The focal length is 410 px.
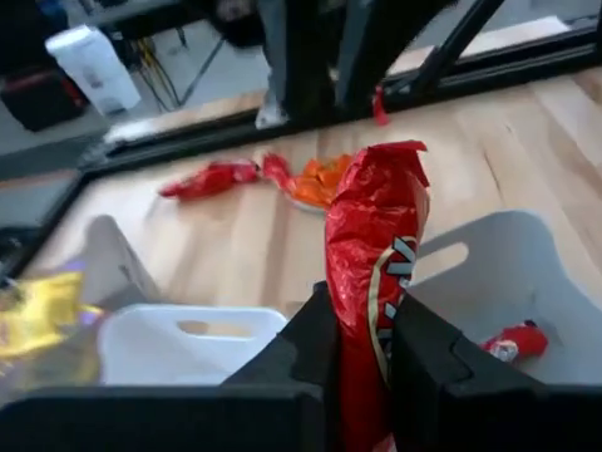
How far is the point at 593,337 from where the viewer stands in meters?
0.215

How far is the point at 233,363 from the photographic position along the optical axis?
289 mm

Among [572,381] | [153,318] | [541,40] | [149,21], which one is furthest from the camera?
[149,21]

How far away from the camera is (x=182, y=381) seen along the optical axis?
310mm

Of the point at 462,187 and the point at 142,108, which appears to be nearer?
the point at 462,187

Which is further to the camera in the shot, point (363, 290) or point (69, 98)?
point (69, 98)

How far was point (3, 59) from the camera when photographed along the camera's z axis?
348.8 centimetres

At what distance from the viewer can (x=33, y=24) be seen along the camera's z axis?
339.3 cm

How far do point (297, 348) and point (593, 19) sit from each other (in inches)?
24.46

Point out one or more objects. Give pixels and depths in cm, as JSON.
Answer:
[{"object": "red candy wrapper", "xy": [369, 271], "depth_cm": 8.3}]

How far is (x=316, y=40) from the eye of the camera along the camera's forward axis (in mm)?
194

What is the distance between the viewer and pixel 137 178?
588 millimetres

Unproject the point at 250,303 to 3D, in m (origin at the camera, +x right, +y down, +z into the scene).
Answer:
(-0.044, 0.067, 0.356)

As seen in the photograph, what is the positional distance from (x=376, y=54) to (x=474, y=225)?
0.435 ft

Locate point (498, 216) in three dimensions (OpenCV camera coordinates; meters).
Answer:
(0.121, -0.006, 0.242)

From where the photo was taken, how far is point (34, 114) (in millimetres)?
3507

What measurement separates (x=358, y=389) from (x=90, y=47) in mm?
3702

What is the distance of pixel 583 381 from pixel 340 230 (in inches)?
8.95
